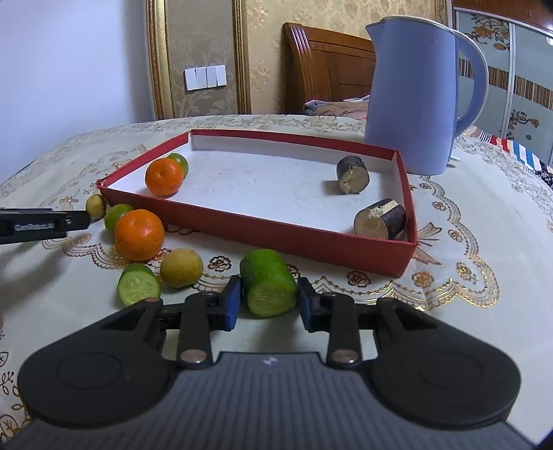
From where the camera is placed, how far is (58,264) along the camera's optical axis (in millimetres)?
188

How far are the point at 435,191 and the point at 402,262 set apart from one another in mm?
177

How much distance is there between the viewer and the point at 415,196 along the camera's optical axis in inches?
10.65

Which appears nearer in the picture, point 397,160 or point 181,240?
point 181,240

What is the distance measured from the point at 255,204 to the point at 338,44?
132.2cm

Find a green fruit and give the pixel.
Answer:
(118, 215)

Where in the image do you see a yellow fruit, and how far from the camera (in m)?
(181, 267), 0.165 m

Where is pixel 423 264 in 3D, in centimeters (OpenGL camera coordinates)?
(12.6, -3.6, -18.2)

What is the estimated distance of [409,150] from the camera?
1.049ft

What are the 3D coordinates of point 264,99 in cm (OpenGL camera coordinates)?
(-2.8, 56.9, -112.5)

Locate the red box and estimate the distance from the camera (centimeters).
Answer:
(263, 230), 19.0 centimeters

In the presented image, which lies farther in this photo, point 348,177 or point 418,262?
point 348,177

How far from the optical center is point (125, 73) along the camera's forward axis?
30.24 inches

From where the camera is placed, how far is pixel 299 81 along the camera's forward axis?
3.529 ft

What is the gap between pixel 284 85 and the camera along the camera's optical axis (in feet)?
3.774

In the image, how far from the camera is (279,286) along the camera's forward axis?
12.7 centimetres

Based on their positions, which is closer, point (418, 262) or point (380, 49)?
point (418, 262)

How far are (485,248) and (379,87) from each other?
26.7 cm

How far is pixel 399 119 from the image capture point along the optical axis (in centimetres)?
31.3

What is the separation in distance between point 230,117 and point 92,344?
0.612 metres

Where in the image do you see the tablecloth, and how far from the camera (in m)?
[484,225], 0.219 m
